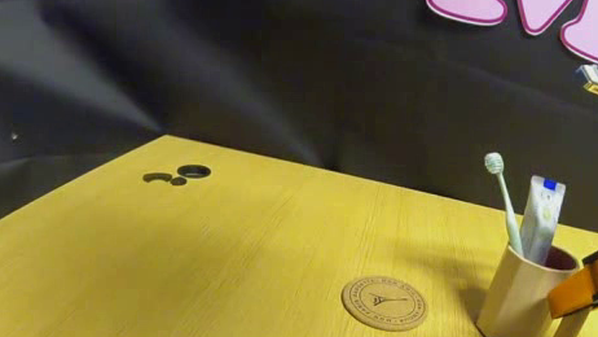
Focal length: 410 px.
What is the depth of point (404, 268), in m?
0.47
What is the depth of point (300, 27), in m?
0.58
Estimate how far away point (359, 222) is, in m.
0.57
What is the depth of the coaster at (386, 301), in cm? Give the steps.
Real span ≈ 8.8 cm
Edges: (341, 295), (426, 312)
Apparent span = sqrt((426 - 341)^2 + (312 - 295)^2) = 87 px
Distance = focal length * real span / apparent span = 410 * 8.8 / 87 = 41.5 cm
